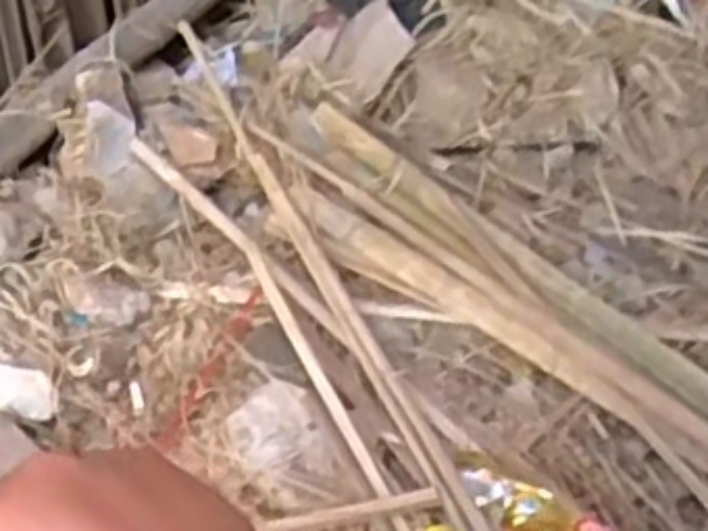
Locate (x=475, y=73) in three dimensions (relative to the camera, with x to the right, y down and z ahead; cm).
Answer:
(11.8, -18.8, 121.8)

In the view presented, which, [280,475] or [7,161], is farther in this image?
[7,161]

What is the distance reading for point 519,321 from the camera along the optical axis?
3.212 ft

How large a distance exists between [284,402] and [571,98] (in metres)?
0.46

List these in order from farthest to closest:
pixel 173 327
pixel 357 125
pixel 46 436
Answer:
pixel 357 125 → pixel 173 327 → pixel 46 436

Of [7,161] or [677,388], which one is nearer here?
[677,388]

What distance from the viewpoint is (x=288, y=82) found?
1.18 m

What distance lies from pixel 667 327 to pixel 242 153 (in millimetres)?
395

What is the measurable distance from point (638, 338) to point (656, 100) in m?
0.33

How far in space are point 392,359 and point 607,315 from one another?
0.552 ft

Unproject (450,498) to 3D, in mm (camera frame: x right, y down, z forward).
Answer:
(68, 166, 889)

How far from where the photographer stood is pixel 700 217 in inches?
43.43

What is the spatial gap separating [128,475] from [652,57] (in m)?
0.96

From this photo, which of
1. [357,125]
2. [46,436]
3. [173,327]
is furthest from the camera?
[357,125]

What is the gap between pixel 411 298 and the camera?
3.337ft

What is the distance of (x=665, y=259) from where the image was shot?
41.12 inches

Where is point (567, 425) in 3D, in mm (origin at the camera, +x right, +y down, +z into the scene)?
(159, 121, 952)

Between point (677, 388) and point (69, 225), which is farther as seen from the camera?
point (69, 225)

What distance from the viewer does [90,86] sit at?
3.572ft

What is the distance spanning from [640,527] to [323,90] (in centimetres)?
48.7

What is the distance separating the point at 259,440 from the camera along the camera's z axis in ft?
2.99

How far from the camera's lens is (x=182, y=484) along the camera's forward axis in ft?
1.31

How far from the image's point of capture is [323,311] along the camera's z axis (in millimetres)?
994
